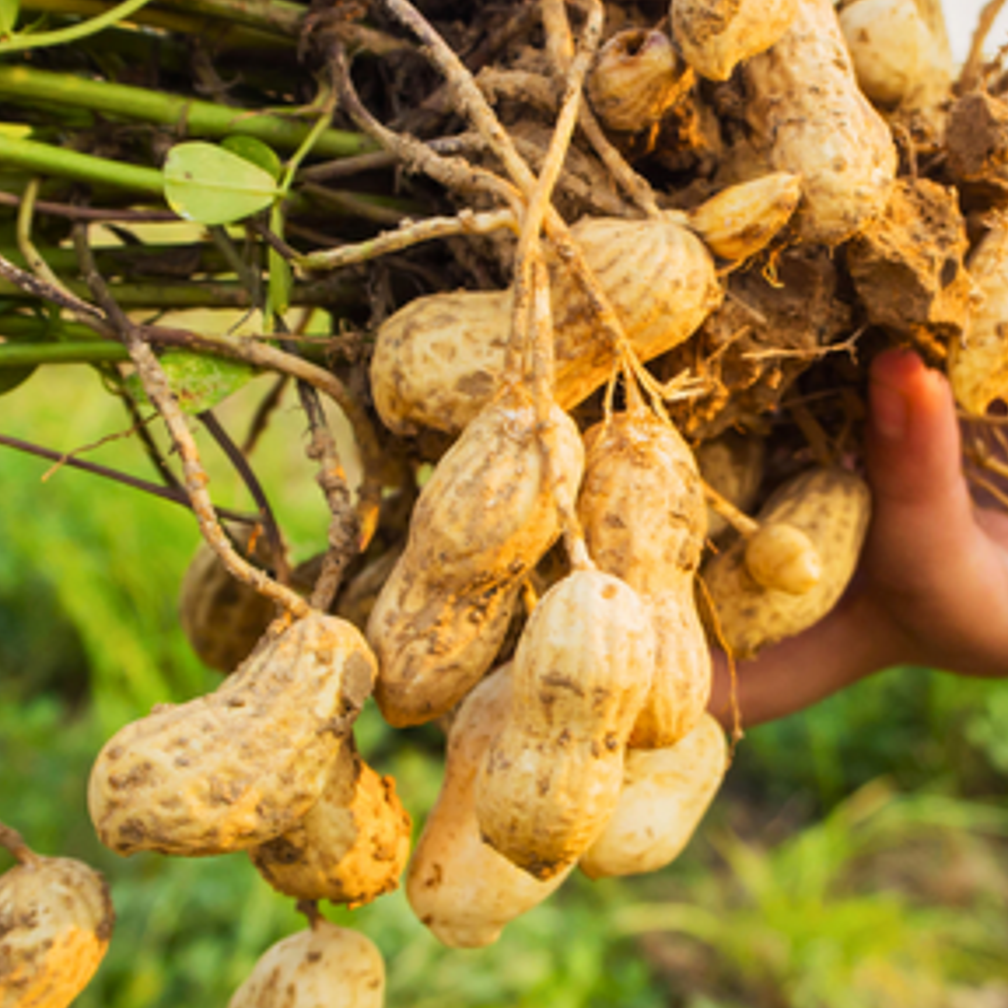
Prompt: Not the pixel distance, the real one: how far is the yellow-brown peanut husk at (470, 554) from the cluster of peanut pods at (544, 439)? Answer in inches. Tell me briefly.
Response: Estimated: 0.6 in.

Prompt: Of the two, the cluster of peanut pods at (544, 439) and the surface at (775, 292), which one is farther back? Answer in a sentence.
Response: The surface at (775, 292) is farther.

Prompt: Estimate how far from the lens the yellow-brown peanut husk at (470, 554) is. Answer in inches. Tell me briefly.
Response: About 8.3 in from the camera.

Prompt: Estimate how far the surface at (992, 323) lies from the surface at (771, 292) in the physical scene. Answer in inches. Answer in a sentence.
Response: I get 1.2 in.

